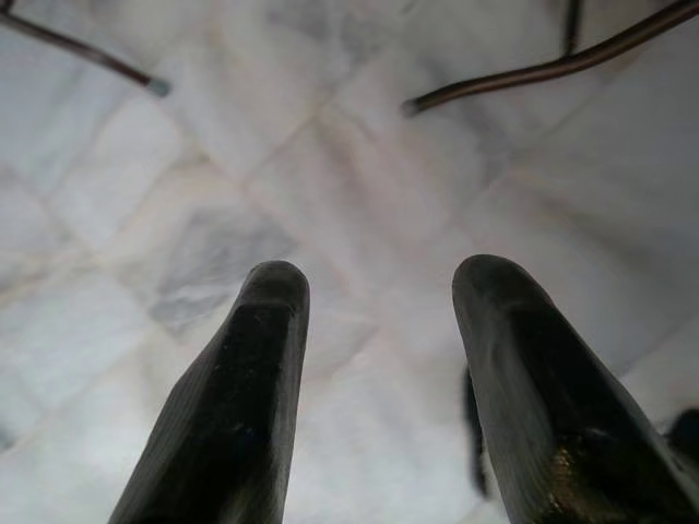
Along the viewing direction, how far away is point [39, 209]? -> 78.0 centimetres
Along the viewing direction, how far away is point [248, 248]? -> 67.9 centimetres
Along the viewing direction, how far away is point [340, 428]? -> 63.2 centimetres
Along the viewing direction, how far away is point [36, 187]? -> 78.7 centimetres
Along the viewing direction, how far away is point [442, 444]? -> 61.2 centimetres
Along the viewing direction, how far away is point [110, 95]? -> 79.2 centimetres
